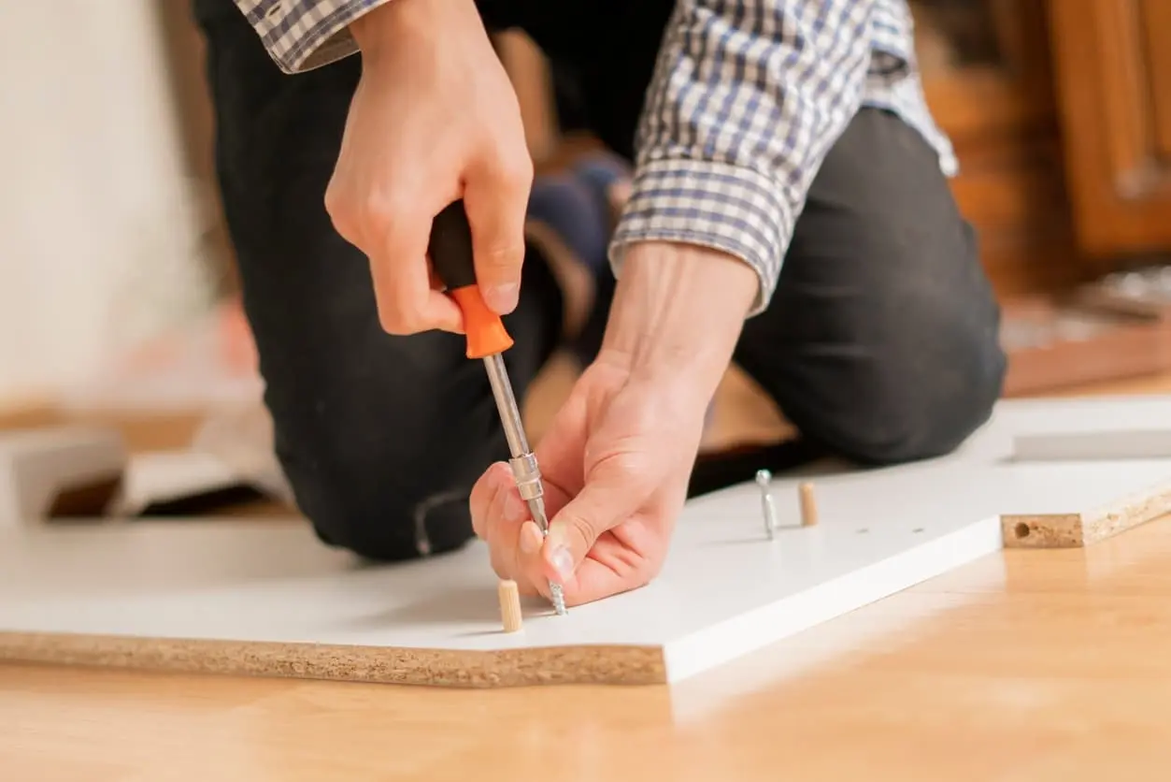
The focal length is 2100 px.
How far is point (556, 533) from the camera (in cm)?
95.3
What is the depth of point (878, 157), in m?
1.224
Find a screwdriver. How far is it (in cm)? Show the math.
Position in the image: (490, 352)
Edge pixels: (444, 211), (564, 612)
Size in the image = √((564 − 444)² + (612 − 211)²) = 419 px
Real size ≈ 18.8 cm
Depth = focal length × real size ÷ size in the image = 2100 × 18.8 ÷ 419 = 94.2 cm
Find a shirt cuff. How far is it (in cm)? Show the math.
Position in the image: (708, 214)
Edge pixels: (631, 195), (791, 236)
Size in the image = √((791 − 631)² + (236 − 195)²) = 165 px
Real size ≈ 8.5 cm
Depth = focal length × real size ÷ size in the image = 2100 × 8.5 ÷ 165 = 108.2 cm
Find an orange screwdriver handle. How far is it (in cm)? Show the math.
Position in the image: (465, 282)
Edge pixels: (442, 211), (491, 354)
Size in the image = √((491 − 442)² + (354 − 211)²) = 151 px
Real size ≈ 6.8 cm
Depth = focal length × real size ÷ size in the image = 2100 × 6.8 ÷ 151 = 94.6 cm
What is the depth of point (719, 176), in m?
1.086
